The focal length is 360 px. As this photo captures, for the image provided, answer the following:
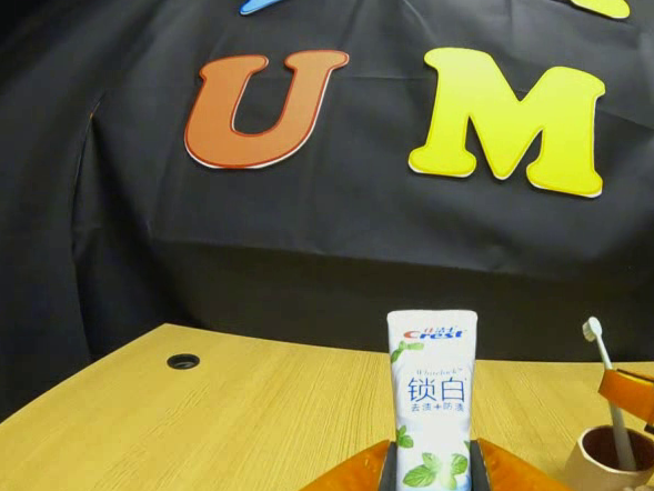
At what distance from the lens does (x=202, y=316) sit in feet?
2.08

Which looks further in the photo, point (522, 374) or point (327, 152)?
point (327, 152)

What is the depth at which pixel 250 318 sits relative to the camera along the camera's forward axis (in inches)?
24.15

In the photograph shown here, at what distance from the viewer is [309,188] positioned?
1.910 ft

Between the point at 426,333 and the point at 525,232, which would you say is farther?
the point at 525,232

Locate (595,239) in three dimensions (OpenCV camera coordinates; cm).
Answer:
(46.4, -3.0, 49.6)

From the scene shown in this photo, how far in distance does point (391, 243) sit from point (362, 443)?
13.76 inches

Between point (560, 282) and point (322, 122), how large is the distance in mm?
517

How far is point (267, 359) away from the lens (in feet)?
1.75

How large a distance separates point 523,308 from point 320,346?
36.3 cm

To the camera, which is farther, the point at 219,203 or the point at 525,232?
the point at 219,203

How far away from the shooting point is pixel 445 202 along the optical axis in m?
0.55

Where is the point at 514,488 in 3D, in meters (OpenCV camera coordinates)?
(0.054, 0.088, 0.076)

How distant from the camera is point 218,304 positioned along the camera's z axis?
0.62m

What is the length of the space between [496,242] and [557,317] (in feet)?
0.64

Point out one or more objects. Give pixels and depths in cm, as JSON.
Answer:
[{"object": "desk", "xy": [174, 437], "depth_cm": 30.3}, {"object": "toothpaste", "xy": [431, 447], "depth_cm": 10.3}, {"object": "toothbrush", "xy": [622, 439], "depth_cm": 14.3}]

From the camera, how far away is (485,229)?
536 mm

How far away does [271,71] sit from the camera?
1.961ft
